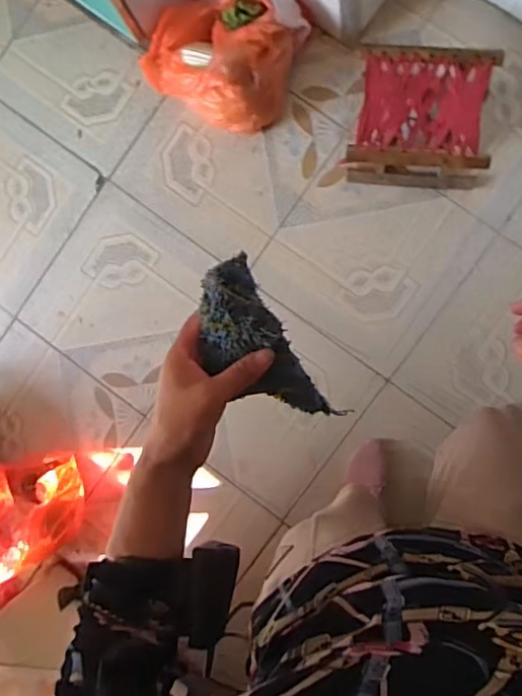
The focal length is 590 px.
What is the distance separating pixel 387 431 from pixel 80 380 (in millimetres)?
717

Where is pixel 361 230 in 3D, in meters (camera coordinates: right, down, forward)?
(0.223, -0.260, 1.303)

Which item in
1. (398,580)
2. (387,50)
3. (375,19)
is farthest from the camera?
(375,19)

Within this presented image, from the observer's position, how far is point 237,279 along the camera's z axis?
46.1cm

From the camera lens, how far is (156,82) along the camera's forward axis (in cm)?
125.1

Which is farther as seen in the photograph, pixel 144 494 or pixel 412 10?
pixel 412 10

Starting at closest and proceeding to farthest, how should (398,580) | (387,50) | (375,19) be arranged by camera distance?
(398,580)
(387,50)
(375,19)

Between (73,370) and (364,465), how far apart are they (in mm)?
705

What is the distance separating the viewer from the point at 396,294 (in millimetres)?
1277

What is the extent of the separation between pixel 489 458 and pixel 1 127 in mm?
1286

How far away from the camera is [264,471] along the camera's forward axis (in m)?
1.326

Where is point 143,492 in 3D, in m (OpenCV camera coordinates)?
(-0.085, 0.105, 0.424)

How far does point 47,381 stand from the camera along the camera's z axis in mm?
1385

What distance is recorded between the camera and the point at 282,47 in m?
1.236

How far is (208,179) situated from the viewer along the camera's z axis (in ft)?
4.371

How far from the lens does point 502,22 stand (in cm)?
124.8

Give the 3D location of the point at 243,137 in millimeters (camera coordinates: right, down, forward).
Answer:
(-38, -469, 1310)

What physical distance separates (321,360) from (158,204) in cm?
51.4

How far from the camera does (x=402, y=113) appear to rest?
44.62 inches

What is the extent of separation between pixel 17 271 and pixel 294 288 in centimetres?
65.3

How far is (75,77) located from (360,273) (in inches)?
31.50

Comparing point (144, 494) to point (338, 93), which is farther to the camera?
point (338, 93)
